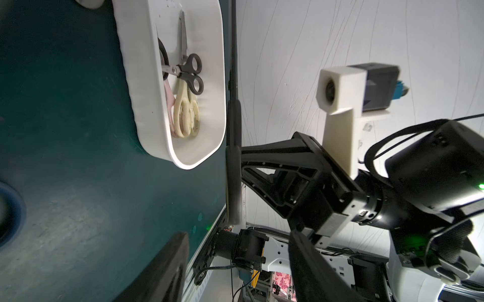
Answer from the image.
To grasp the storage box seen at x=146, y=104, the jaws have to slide left.
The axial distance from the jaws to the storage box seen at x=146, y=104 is 128 mm.
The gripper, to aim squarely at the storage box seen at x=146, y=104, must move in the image up.
